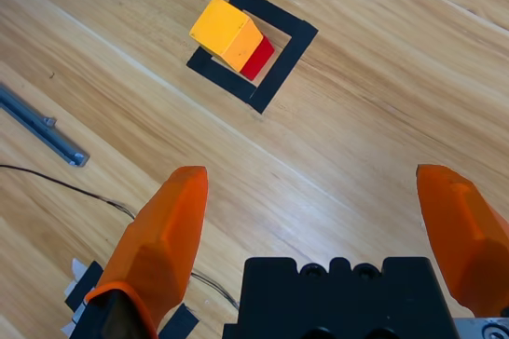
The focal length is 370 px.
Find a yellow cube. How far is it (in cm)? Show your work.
Location: (222, 31)
Endpoints: (201, 14), (253, 52)
Apparent size = sqrt((253 - 201)^2 + (52 - 14)^2) = 64 px
Real size: about 5.3 cm
Depth = focal length * real size / apparent size = 370 * 5.3 / 64 = 30.6 cm
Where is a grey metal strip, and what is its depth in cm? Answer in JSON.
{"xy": [42, 127], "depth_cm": 39.8}
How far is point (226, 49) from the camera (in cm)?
29.9
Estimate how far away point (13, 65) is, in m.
0.429
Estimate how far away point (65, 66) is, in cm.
41.7
